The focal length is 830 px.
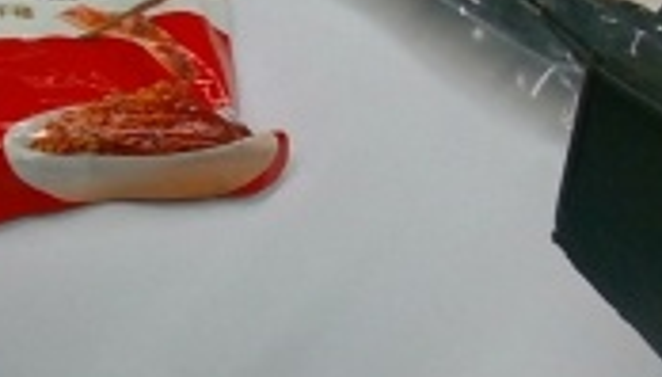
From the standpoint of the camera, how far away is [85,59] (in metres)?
0.23

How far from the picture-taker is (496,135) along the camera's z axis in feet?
0.88

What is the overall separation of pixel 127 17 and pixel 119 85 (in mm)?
33

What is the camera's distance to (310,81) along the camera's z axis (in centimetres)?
26.2

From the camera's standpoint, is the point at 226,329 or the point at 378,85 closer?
the point at 226,329

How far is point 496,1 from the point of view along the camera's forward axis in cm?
27.7

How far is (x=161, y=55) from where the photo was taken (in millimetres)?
231

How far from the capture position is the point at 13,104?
0.20 metres

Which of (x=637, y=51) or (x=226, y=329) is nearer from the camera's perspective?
(x=226, y=329)

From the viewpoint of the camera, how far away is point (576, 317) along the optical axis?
23.4 cm

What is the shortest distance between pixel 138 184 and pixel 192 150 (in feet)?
0.06

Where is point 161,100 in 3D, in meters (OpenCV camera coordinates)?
(-0.046, -0.024, 0.220)

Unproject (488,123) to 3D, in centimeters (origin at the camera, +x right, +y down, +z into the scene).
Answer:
(4.8, -2.1, 27.0)

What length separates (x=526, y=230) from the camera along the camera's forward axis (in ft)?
0.81

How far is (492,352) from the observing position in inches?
8.69

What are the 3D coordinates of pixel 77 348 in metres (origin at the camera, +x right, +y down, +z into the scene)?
(-0.060, 0.038, 0.192)

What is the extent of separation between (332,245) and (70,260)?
0.07 metres

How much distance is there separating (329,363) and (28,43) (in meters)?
0.12
